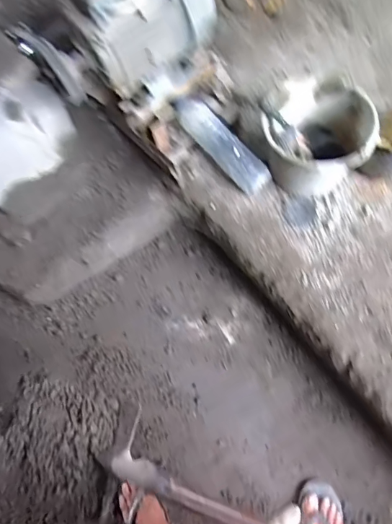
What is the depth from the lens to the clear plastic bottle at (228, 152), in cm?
110.6
